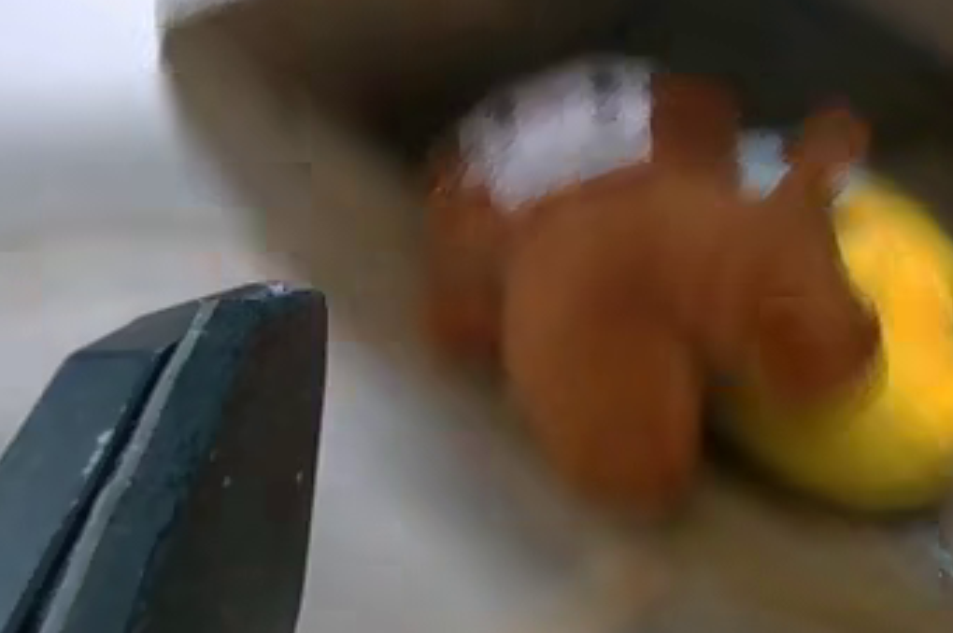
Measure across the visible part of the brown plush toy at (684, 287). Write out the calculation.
Physical size ≈ 7.9 cm
Edge pixels: (427, 287), (850, 287)
Size in pixels = 850 − 427 = 423 px
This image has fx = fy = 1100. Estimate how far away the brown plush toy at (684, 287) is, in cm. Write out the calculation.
Distance = focal length × physical size ÷ size in pixels = 1100 × 7.9 ÷ 423 = 20.5 cm
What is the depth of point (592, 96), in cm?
23.8
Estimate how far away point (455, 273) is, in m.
0.212
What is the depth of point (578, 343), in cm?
19.4
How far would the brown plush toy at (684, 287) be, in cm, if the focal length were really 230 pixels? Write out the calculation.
Distance = focal length × physical size ÷ size in pixels = 230 × 7.9 ÷ 423 = 4.3 cm
